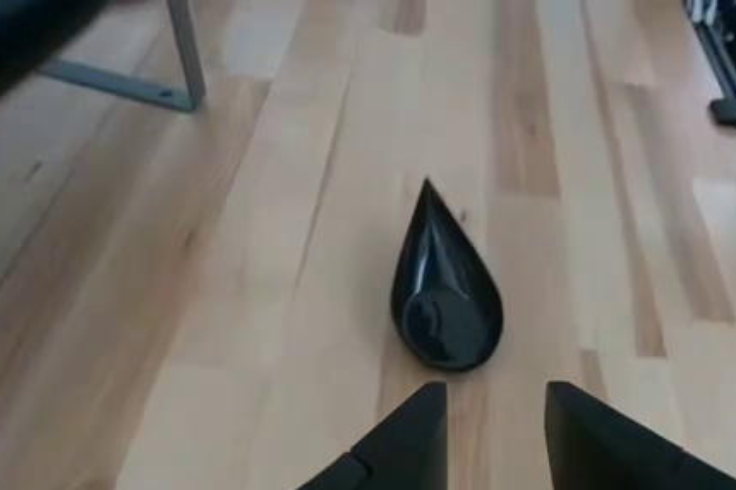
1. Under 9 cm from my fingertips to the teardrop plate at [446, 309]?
No.
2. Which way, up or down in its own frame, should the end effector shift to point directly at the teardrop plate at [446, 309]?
Down.
